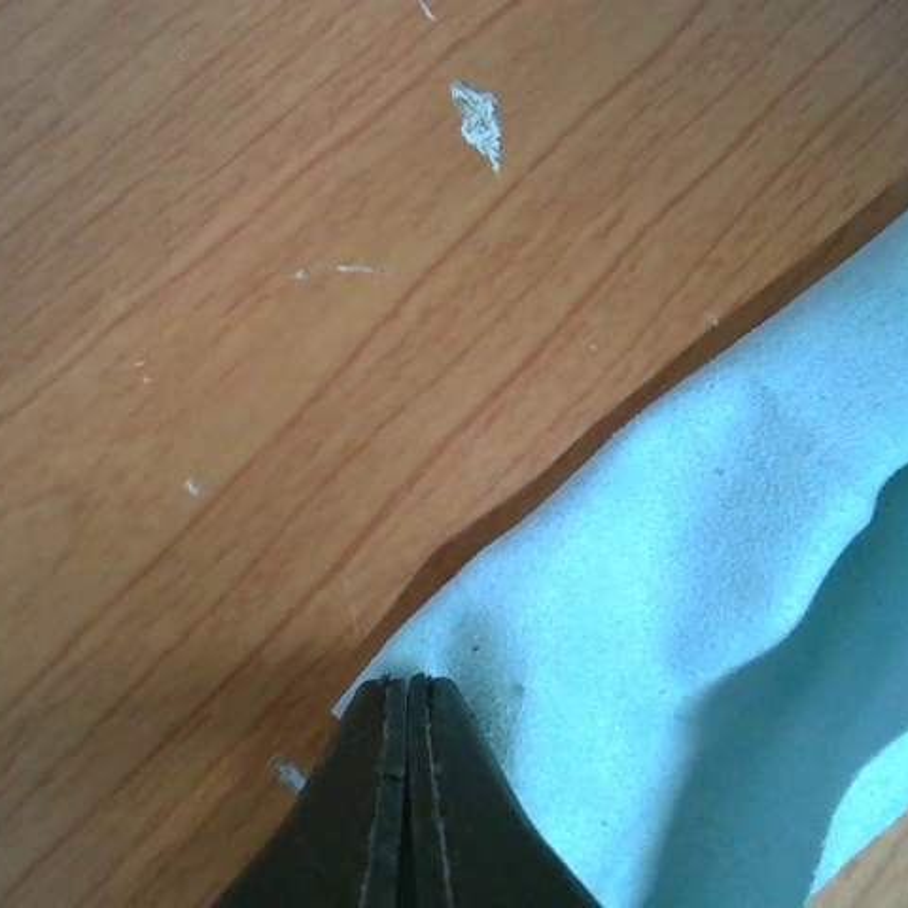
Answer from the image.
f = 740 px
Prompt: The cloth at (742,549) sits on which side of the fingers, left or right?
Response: right

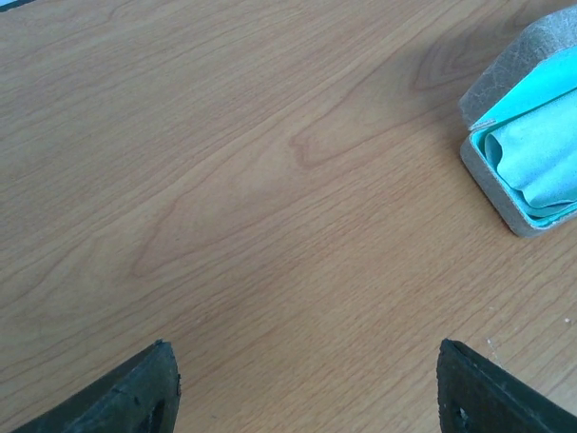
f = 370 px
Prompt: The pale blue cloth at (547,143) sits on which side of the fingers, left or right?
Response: right

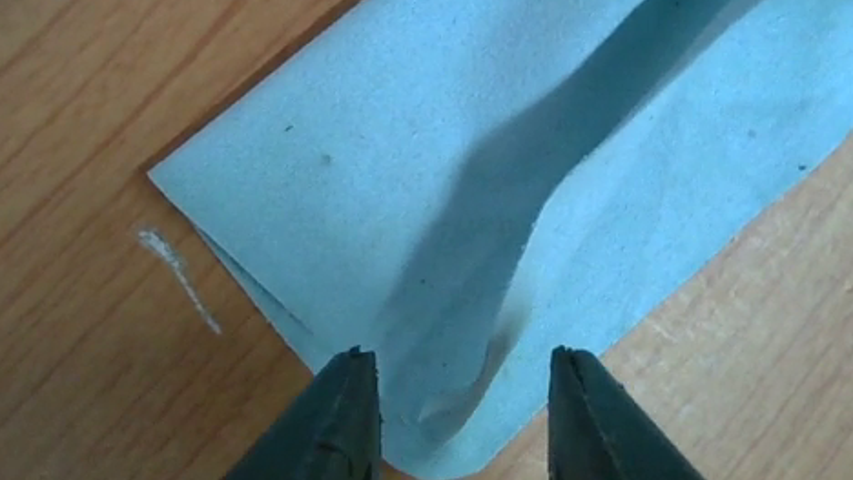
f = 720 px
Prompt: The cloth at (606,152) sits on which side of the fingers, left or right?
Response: right

